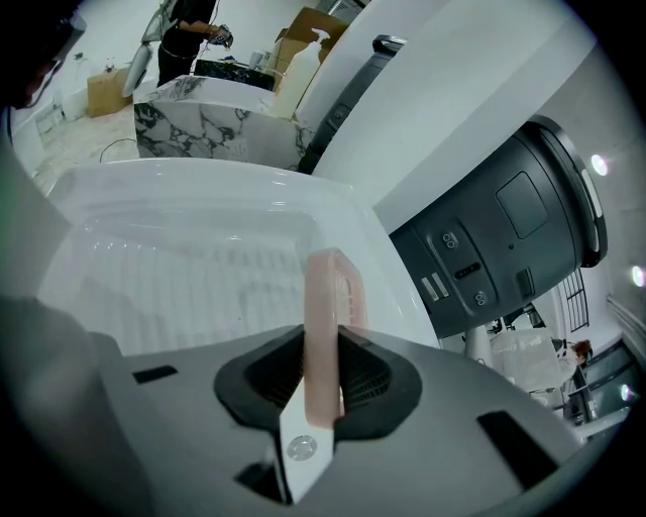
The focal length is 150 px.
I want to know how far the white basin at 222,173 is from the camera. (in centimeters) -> about 15.3 cm
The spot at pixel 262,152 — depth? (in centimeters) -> about 37.2 cm
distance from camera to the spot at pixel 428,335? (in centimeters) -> about 19.2 cm
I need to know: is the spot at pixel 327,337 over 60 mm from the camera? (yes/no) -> yes
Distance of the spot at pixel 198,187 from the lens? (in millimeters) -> about 134 mm
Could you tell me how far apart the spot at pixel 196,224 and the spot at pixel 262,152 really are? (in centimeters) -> about 34.7 cm
